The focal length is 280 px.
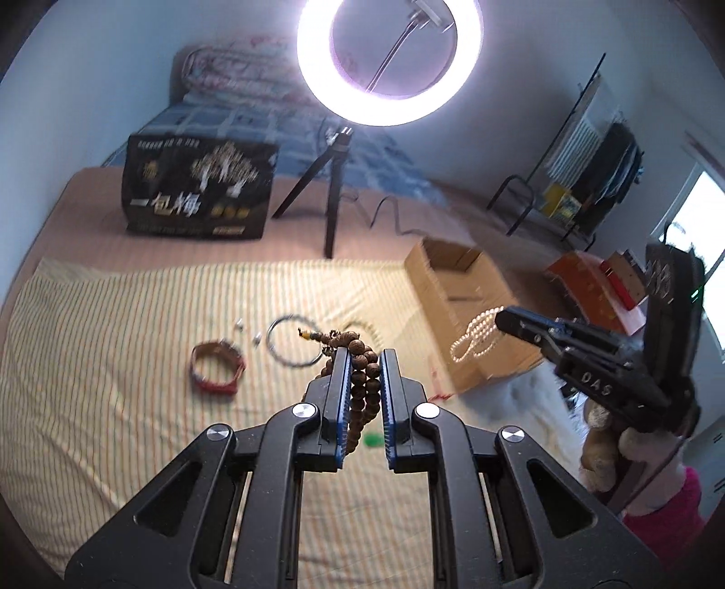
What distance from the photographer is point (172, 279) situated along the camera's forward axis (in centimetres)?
30.3

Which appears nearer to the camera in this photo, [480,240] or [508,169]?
[480,240]

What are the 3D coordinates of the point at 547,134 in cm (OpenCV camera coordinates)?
(154.1, -126.1, 170.2)

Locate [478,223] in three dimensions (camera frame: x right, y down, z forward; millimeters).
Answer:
(762, -410, 1701)

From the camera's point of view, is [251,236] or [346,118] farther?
[251,236]

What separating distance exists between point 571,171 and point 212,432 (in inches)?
95.77

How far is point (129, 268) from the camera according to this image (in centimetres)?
28.2

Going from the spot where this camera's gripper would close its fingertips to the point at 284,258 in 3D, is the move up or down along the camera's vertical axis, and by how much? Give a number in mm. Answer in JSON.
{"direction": "up", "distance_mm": 76}

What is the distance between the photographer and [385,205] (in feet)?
2.086

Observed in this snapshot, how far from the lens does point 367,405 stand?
0.374ft

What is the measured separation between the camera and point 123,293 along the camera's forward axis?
257 millimetres

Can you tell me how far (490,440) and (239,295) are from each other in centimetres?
33.3

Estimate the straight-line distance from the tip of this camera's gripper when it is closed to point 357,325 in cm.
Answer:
24.4

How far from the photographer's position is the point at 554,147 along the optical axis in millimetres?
1451

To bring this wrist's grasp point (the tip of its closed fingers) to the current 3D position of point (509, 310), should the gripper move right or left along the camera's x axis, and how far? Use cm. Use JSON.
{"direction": "right", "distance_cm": 10.9}

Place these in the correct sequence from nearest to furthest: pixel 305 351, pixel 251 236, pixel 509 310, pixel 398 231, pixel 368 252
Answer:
pixel 509 310, pixel 305 351, pixel 251 236, pixel 368 252, pixel 398 231

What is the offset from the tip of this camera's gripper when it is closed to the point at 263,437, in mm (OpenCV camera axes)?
(-27, 7, -65)

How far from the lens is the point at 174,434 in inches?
7.73

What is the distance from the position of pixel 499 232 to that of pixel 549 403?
62.63 inches

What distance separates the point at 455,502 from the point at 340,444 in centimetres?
3.7

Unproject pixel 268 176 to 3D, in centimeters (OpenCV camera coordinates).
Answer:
(-13.5, -15.6, 36.2)

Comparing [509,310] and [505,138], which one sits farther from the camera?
[505,138]

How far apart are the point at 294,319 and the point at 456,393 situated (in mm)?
243

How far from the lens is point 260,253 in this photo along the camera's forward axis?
0.400 m

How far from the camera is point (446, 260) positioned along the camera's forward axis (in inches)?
20.43

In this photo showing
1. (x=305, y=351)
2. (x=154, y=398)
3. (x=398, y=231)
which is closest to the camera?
(x=154, y=398)

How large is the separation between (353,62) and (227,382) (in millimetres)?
1172
